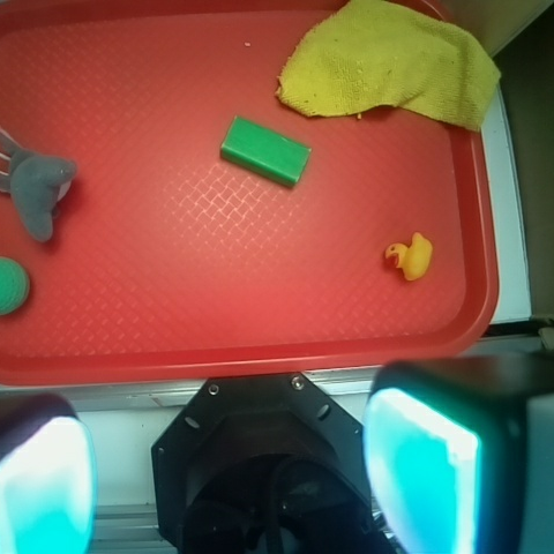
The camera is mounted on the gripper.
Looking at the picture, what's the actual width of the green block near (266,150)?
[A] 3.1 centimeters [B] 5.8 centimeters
A

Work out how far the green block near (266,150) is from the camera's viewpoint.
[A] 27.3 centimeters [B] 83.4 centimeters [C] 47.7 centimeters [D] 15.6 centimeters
A

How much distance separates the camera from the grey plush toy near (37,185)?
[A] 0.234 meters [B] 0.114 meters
A

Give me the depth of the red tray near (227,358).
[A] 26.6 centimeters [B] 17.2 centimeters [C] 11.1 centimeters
A

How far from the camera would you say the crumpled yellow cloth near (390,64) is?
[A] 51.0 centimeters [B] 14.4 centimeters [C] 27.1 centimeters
C

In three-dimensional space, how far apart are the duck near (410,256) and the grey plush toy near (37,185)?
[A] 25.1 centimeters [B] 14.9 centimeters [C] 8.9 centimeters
A

